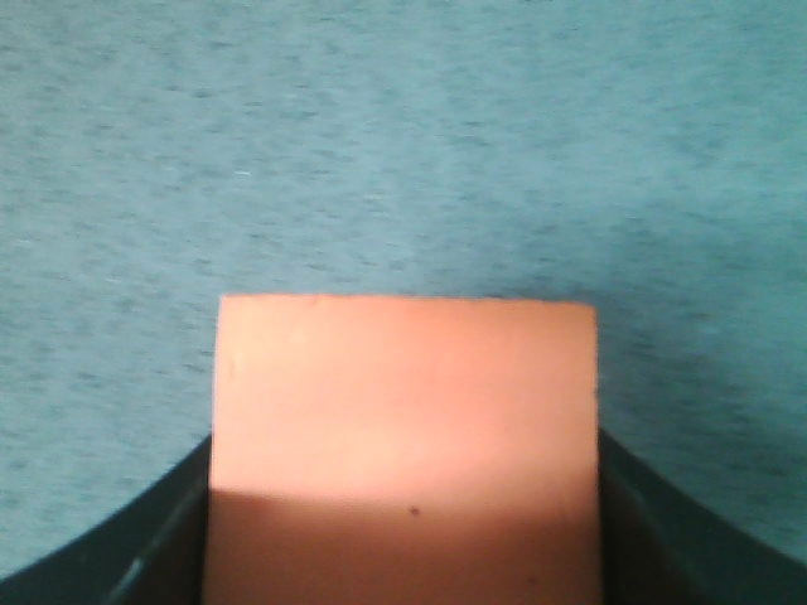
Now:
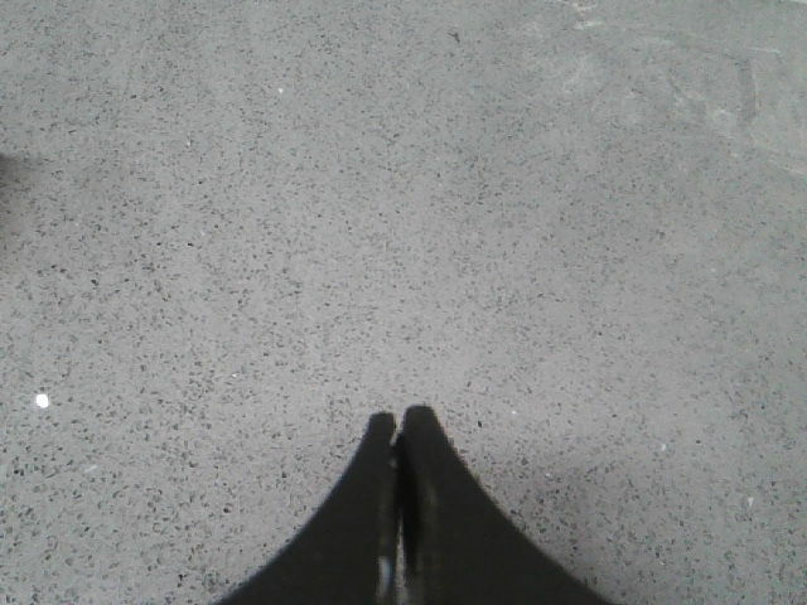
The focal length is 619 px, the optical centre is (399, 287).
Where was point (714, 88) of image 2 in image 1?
out of view
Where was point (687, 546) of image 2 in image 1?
out of view
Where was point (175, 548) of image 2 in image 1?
out of view
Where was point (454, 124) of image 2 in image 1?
out of view
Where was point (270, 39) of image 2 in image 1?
out of view
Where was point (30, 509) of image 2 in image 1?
out of view
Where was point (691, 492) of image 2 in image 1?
out of view
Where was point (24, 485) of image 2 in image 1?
out of view
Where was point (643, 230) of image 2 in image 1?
out of view
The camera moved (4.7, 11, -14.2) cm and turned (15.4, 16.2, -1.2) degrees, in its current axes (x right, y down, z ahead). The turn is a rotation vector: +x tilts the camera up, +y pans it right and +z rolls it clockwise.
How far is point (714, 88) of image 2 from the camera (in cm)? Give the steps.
Match in image 1: out of view, so can't triangulate
Depth by eye ≈ 46.5 cm
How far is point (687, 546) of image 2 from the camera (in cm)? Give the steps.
Match in image 1: out of view, so can't triangulate
Depth by eye ≈ 29.1 cm
